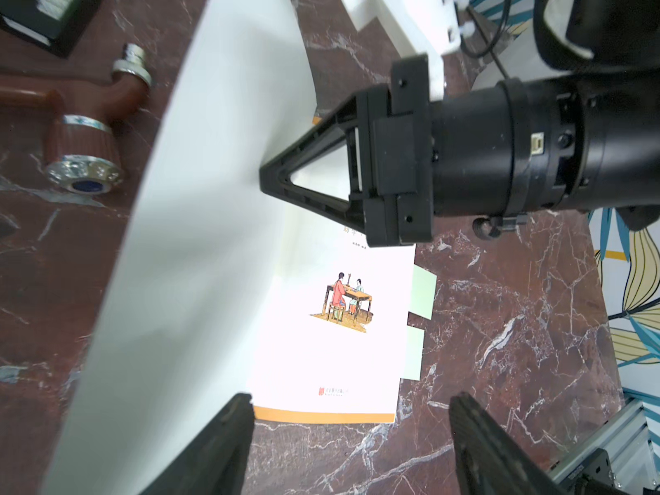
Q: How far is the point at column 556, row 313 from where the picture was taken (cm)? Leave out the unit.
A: 44.5
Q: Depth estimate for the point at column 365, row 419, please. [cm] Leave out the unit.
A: 26.8
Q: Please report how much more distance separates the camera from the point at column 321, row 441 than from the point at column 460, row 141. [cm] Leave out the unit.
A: 13.2
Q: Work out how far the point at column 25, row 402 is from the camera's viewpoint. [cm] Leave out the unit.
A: 17.8
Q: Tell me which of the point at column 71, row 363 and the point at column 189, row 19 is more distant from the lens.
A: point at column 189, row 19
